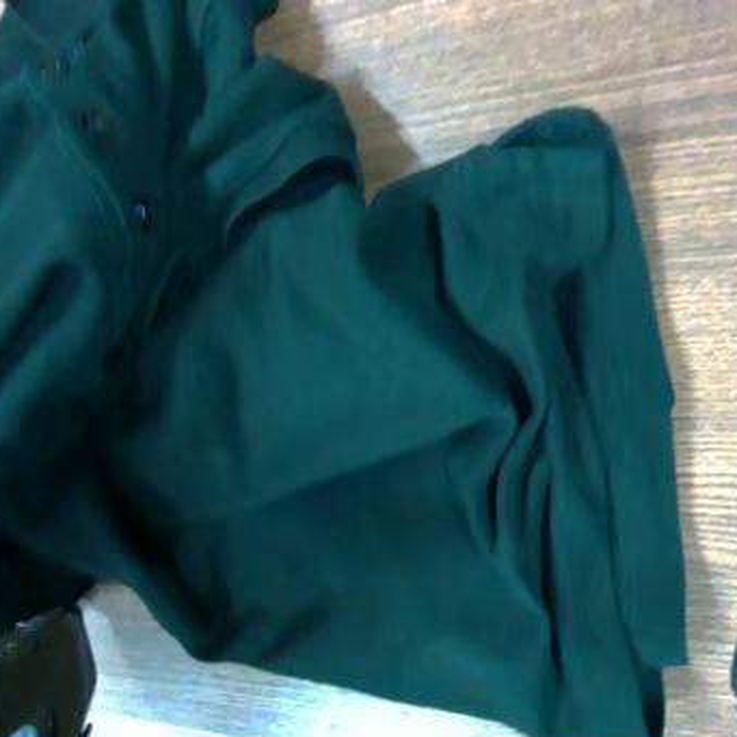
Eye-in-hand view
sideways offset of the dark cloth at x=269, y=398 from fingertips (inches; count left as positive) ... 2.3
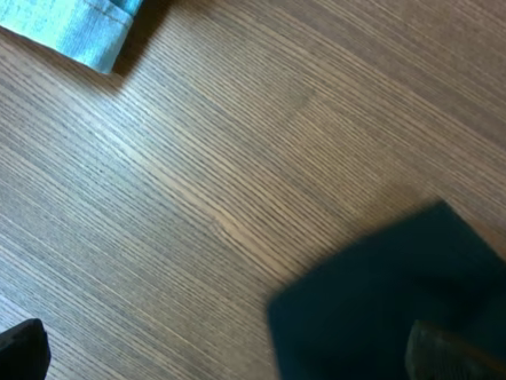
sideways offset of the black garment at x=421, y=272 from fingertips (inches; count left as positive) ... -4.3
